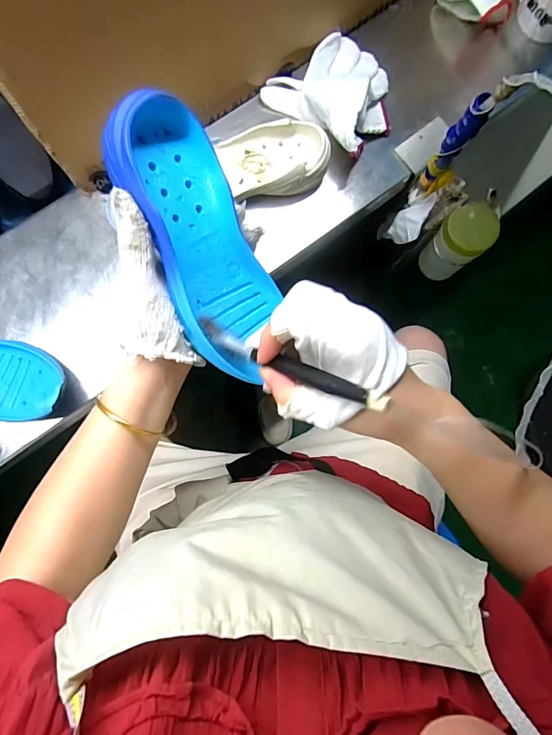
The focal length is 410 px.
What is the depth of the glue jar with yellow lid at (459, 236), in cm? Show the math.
Opposite edges: (418, 267), (496, 211)
Physical size: about 15.3 cm
Size in the image = sqrt((496 - 418)^2 + (267 - 211)^2) = 96 px
Depth = focal length * physical size / size in the image = 410 * 15.3 / 96 = 65.3 cm
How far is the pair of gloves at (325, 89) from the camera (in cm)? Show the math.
Opposite edges: (281, 77), (378, 135)
Physical size: about 15.1 cm
Size in the image = sqrt((378 - 281)^2 + (135 - 77)^2) = 113 px
Depth = focal length * physical size / size in the image = 410 * 15.1 / 113 = 54.8 cm
